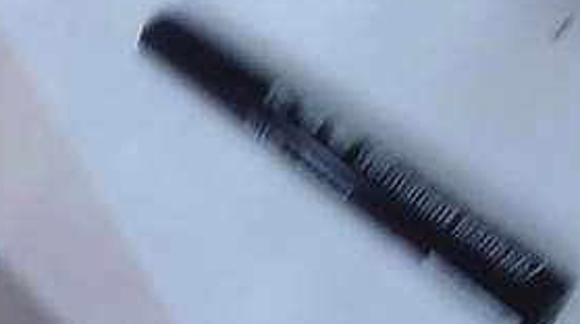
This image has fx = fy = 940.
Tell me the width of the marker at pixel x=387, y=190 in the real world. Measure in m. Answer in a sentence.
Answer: A grasp on the marker at pixel x=387, y=190 requires a jaw opening of about 0.016 m.
